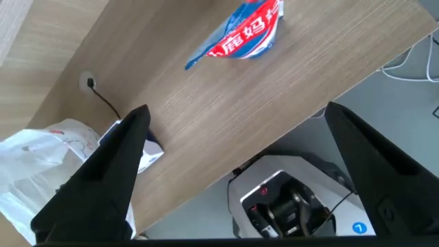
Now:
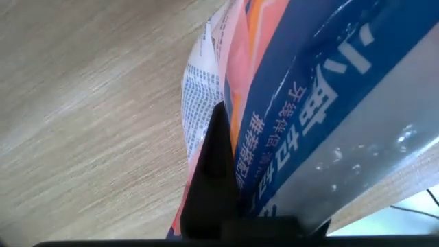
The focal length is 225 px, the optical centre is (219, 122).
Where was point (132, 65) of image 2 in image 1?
[195, 40]
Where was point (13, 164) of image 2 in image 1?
[152, 95]
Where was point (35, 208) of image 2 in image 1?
[160, 116]
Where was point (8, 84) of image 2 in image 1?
[152, 60]
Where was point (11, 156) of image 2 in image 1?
[152, 91]
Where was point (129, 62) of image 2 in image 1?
[193, 39]
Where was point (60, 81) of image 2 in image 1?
[169, 54]
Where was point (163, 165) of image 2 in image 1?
[210, 82]
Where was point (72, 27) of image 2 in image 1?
[173, 32]
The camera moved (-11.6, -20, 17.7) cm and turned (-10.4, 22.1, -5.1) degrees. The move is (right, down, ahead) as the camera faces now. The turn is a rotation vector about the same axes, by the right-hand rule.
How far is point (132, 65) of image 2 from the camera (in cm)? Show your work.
Match in image 1: (195, 40)
Lens distortion: small
Without the rotation = (195, 40) rotated by (10.4, -22.1, 5.1) degrees = (103, -32)
Disparity in y = -32 - 65 = -97 px
Pixels from centre = -32 - 122 = -154 px
Depth = (focal length · move down - pixels from centre · move ahead) / disparity = (225 · (-20) - (-154) · 17.7) / (-97) = (-4500 - (-2725.8)) / (-97) = -1774.2 / (-97) = 18.3 cm
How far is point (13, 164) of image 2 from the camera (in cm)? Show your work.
Match in image 1: (152, 95)
Lens distortion: small
Without the rotation = (152, 95) rotated by (10.4, -22.1, 5.1) degrees = (38, 28)
Disparity in y = 28 - 164 = -136 px
Pixels from centre = 28 - 122 = -94 px
Depth = (focal length · move down - pixels from centre · move ahead) / disparity = (225 · (-20) - (-94) · 17.7) / (-136) = (-4500 - (-1663.8)) / (-136) = -2836.2 / (-136) = 20.9 cm
